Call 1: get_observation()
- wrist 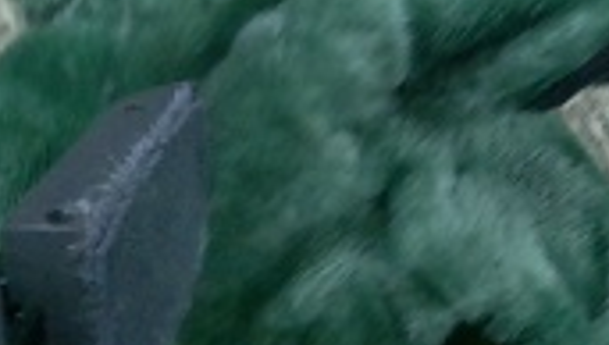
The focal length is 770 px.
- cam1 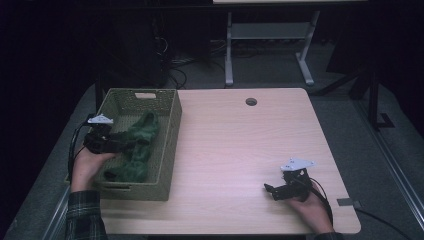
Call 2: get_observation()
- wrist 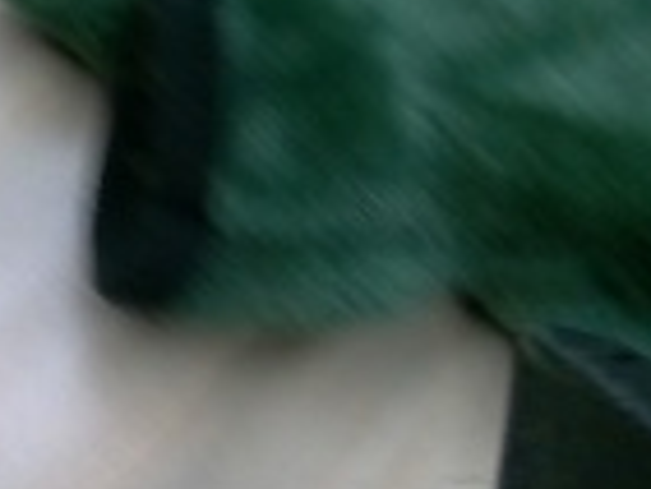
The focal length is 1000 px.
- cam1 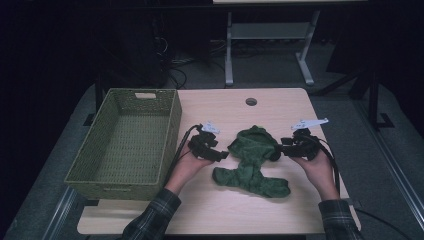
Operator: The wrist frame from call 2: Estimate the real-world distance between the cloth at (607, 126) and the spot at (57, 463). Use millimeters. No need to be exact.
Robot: About 100 mm.
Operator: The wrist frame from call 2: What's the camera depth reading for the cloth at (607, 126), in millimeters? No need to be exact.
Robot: About 167 mm.
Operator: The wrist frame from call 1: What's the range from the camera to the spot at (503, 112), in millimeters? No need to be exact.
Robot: About 151 mm.
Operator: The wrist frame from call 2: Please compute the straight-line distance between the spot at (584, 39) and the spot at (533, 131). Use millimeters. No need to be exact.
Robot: About 20 mm.
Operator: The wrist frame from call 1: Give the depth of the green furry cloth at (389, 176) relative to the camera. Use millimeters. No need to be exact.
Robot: About 149 mm.
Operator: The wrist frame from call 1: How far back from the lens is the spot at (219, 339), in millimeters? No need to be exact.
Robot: About 153 mm.
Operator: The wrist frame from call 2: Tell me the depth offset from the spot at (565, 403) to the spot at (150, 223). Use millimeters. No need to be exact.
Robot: About 51 mm.
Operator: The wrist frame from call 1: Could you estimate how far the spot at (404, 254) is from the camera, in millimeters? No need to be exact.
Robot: About 148 mm.
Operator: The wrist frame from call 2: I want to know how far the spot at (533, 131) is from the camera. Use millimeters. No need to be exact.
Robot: About 166 mm.
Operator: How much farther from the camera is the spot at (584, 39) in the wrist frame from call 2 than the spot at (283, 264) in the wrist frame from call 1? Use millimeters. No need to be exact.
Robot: 27 mm.
